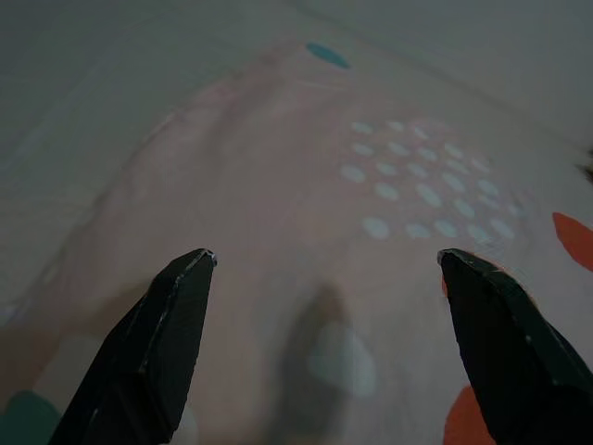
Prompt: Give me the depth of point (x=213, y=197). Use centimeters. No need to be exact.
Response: 17 cm

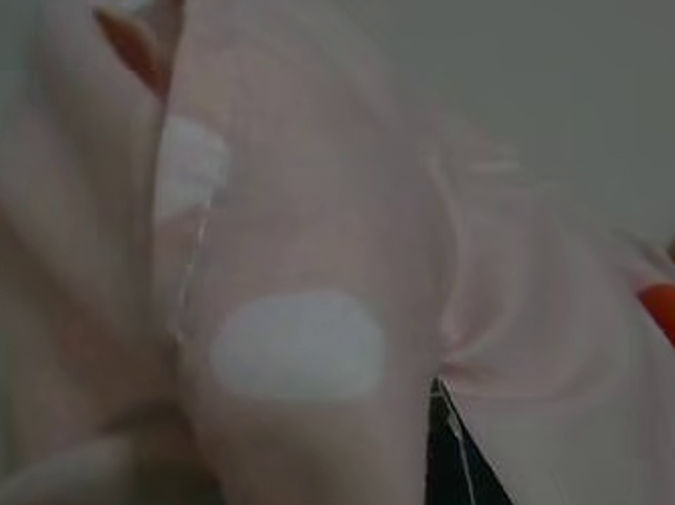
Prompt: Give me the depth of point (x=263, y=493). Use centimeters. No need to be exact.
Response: 6 cm

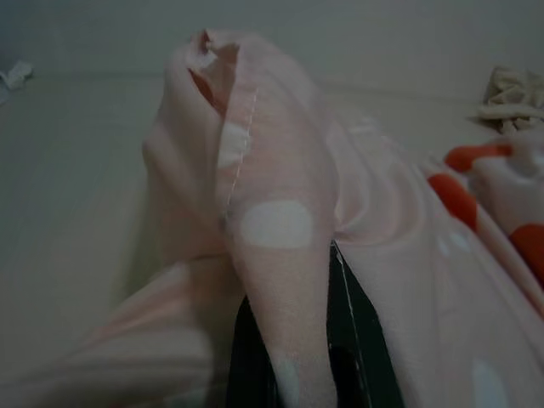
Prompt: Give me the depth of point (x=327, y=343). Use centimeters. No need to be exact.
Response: 6 cm

